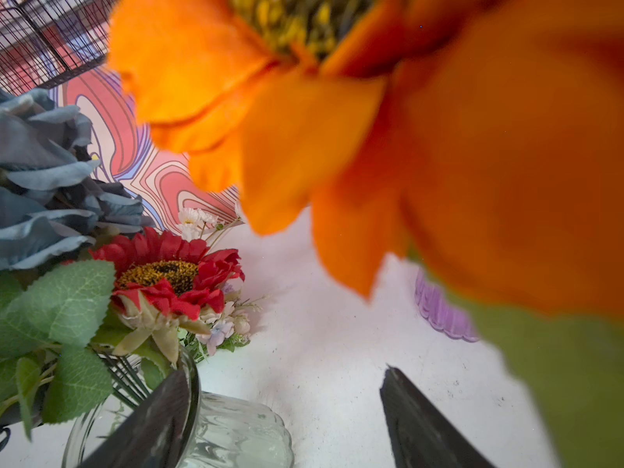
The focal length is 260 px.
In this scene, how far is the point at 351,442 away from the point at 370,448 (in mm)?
21

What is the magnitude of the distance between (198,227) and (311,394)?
0.501m

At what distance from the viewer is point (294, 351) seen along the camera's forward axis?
0.386 meters

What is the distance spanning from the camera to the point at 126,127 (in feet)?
1.654

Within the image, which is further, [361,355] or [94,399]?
[361,355]

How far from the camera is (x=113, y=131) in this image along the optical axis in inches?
20.00

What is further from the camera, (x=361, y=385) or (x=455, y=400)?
(x=361, y=385)

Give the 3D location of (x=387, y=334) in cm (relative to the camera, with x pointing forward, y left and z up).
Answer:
(37.1, -10.0, -12.9)

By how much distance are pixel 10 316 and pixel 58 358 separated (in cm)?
3.9

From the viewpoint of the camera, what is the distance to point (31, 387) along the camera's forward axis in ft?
0.399

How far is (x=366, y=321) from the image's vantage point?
39.0 centimetres

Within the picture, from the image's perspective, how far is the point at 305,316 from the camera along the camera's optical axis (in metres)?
0.420

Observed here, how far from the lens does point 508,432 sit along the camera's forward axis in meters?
0.283

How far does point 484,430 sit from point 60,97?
81.4 centimetres

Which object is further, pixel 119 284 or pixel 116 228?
pixel 116 228

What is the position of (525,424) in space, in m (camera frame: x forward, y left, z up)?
(0.284, -0.209, -0.177)

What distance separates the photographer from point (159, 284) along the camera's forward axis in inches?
4.78
